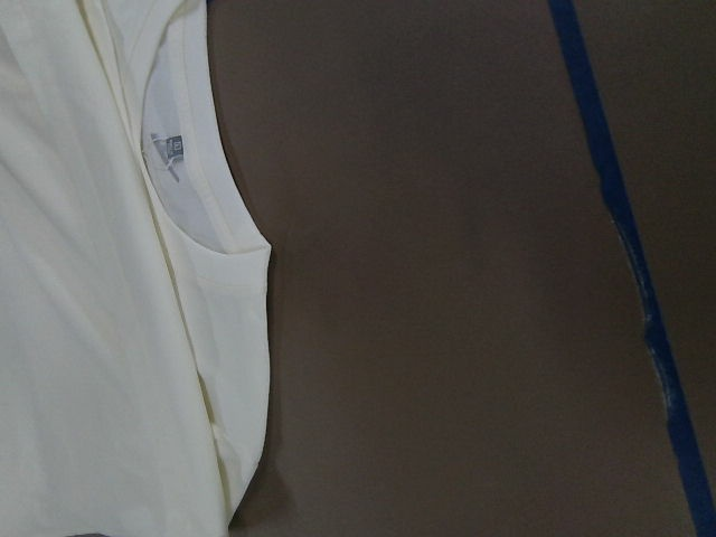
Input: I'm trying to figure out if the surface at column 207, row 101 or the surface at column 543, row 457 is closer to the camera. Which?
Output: the surface at column 543, row 457
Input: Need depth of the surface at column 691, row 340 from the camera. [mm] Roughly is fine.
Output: ~227 millimetres
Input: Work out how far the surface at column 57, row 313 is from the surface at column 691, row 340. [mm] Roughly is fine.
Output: ~409 millimetres
